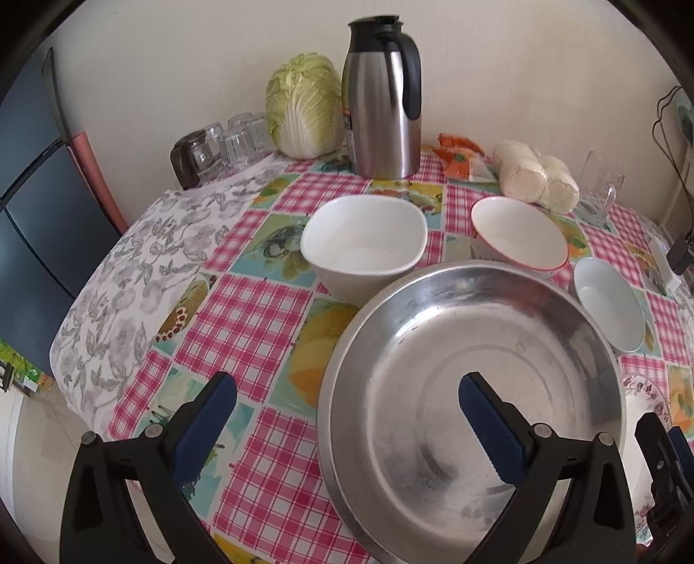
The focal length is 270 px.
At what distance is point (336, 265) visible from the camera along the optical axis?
0.287 metres

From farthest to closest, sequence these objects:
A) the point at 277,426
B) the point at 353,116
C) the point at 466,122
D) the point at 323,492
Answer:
the point at 466,122, the point at 353,116, the point at 277,426, the point at 323,492

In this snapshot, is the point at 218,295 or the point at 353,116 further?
the point at 353,116

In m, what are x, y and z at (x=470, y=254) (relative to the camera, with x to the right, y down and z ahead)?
(0.143, -0.050, 0.279)

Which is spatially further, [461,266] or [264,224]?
[264,224]

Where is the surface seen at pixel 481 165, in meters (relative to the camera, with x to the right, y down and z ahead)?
(0.217, -0.213, 0.347)

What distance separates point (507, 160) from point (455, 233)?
0.553ft

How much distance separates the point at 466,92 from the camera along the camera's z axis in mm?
374

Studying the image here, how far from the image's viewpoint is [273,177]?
17.41 inches

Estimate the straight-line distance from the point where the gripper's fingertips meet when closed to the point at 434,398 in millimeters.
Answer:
77

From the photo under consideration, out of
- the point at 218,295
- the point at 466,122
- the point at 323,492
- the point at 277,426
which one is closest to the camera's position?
the point at 323,492

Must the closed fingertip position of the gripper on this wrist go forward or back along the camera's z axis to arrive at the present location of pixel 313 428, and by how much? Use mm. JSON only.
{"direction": "forward", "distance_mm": 60}

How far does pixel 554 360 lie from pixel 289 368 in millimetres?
231

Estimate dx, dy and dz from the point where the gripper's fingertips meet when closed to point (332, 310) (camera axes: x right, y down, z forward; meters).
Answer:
(-0.013, -0.023, 0.125)

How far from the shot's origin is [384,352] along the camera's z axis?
0.186 m

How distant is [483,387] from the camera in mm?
90

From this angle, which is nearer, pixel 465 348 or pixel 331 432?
pixel 331 432

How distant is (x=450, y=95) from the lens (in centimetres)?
39.2

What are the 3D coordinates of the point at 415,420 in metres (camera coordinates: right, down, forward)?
(0.045, 0.079, 0.157)

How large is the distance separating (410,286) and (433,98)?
480mm

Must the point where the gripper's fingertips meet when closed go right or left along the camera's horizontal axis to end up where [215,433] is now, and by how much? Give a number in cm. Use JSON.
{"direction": "left", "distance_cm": 4.8}

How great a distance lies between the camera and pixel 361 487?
0.123 metres

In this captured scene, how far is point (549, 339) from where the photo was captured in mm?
175

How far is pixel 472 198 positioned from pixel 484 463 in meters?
0.343

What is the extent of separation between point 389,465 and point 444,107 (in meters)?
0.599

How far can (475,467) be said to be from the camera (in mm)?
133

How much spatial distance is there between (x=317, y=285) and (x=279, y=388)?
0.113 meters
